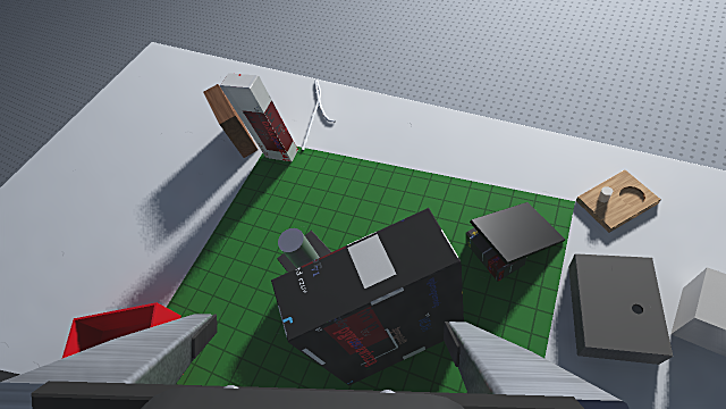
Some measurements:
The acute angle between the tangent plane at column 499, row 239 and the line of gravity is 64 degrees.
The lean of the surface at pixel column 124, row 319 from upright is 0 degrees.
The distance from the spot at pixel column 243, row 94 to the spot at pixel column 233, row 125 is 83 millimeters.
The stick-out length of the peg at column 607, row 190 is 14 millimeters.
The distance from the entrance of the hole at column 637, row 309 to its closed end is 3 millimeters.
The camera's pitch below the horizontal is 55 degrees.
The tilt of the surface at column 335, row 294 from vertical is 90 degrees.
